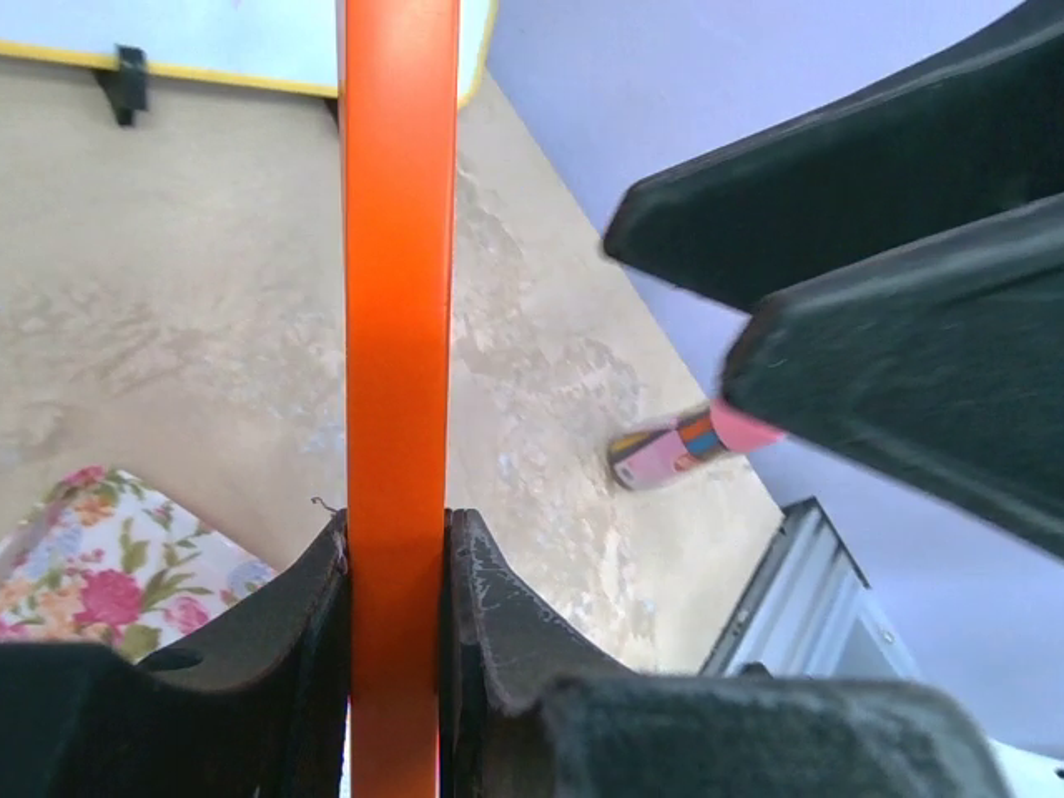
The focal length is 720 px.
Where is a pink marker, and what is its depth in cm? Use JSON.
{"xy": [690, 439], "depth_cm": 47.1}
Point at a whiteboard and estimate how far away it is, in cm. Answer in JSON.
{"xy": [245, 42], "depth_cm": 40.8}
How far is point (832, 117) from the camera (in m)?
0.108
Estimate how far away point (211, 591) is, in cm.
33.1
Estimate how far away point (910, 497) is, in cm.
60.2
